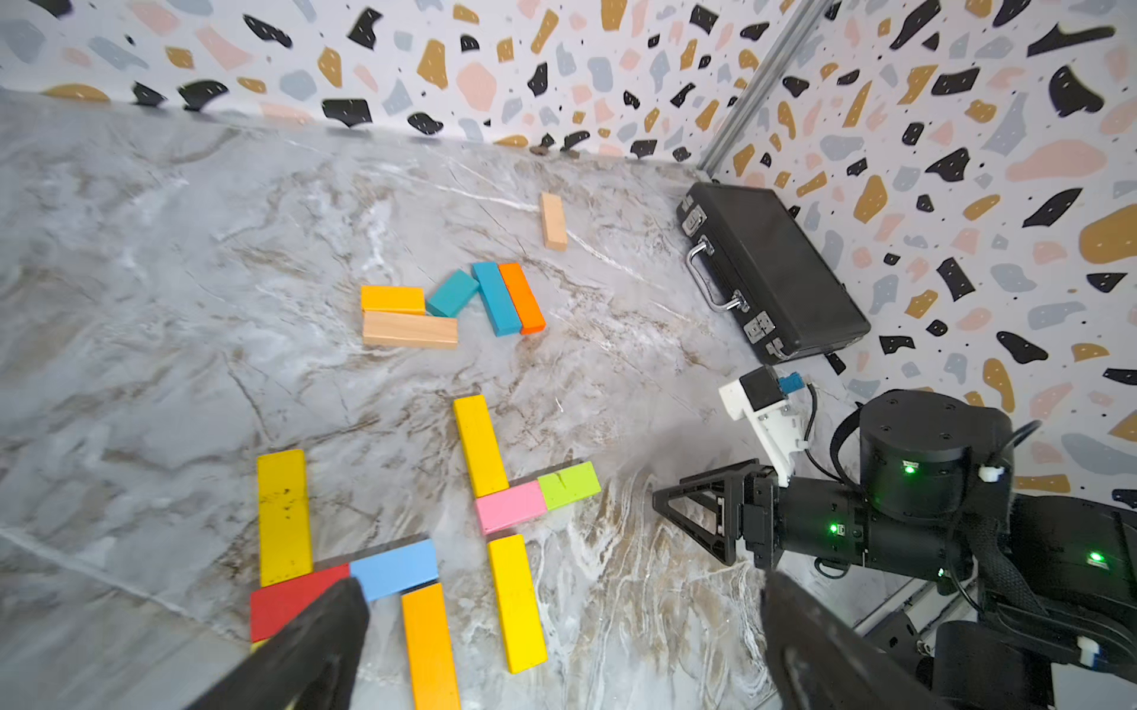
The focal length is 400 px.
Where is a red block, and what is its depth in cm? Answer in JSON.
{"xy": [278, 602], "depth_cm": 27.0}
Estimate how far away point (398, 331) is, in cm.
39.4
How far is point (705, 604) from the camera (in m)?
0.387
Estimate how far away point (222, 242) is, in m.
0.389
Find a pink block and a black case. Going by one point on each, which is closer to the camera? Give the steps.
Pink block: pixel (511, 506), depth ≈ 35.2 cm
Black case: pixel (799, 316), depth ≈ 55.7 cm
Depths: 35.2 < 55.7
Answer: pink block
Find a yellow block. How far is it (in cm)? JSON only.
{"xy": [519, 615], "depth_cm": 31.6}
